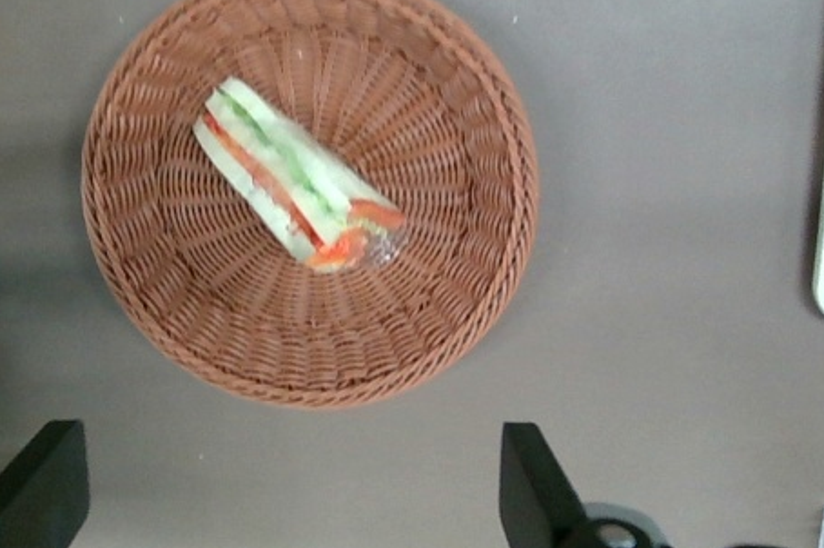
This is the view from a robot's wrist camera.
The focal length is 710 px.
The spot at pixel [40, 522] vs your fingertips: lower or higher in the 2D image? lower
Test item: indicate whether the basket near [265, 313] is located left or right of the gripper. left
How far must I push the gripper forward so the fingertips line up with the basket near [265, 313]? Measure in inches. 13.7
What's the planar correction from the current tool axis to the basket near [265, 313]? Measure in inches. left 1.9, down 3.3
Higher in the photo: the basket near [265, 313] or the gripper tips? the basket near [265, 313]
